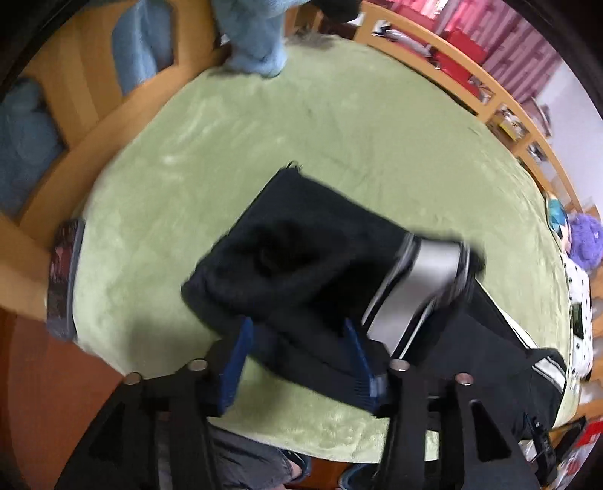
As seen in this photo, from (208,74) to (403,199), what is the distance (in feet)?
1.503

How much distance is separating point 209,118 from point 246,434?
42.1 centimetres

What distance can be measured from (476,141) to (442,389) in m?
0.920

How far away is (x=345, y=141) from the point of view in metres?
0.355

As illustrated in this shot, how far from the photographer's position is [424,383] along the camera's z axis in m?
0.062

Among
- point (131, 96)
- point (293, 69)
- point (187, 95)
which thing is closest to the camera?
point (131, 96)

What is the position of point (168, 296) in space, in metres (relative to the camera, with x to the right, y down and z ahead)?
(-0.123, 0.033, 0.196)

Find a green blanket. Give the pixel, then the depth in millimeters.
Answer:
(302, 124), 346 millimeters

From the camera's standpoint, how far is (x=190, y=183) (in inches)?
9.81

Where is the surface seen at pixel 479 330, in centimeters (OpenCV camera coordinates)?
(28.5, 10.8, 26.9)

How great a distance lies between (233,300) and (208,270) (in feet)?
0.121

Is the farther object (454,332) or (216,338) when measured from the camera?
(454,332)

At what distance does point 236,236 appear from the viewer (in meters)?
0.218

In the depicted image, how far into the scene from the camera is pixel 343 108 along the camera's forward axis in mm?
401

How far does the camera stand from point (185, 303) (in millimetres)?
198

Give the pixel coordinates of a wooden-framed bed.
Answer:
[467,91]

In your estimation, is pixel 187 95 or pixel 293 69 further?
pixel 293 69

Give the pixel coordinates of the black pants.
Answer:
[302, 264]

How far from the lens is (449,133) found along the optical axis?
0.513 meters

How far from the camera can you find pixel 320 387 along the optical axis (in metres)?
0.199
